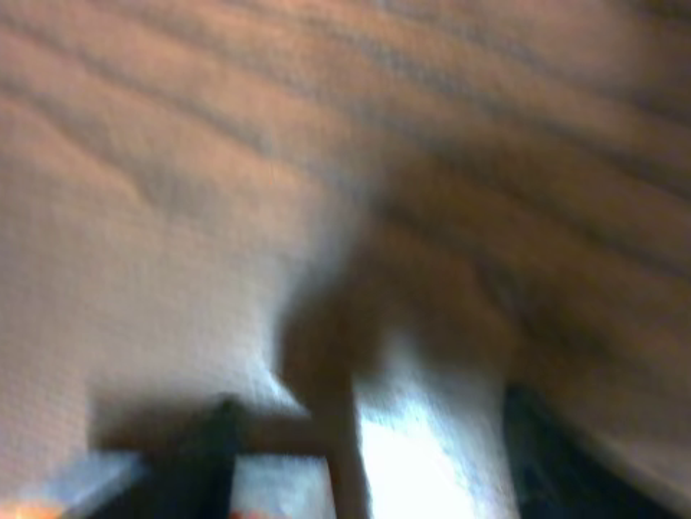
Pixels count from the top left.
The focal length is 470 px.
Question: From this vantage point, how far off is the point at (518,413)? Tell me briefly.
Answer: Approximately 80 millimeters.

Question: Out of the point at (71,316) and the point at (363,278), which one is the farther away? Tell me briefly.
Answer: That would be the point at (71,316).

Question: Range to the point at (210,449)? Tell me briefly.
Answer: Somewhere near 73 millimeters.

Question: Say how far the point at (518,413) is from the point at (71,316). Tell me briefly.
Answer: 111 millimeters or so.

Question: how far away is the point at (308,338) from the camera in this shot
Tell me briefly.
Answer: Depth: 106 millimeters.

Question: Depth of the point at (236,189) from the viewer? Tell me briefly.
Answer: Approximately 104 millimeters.

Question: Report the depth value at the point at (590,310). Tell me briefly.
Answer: Around 89 millimeters.

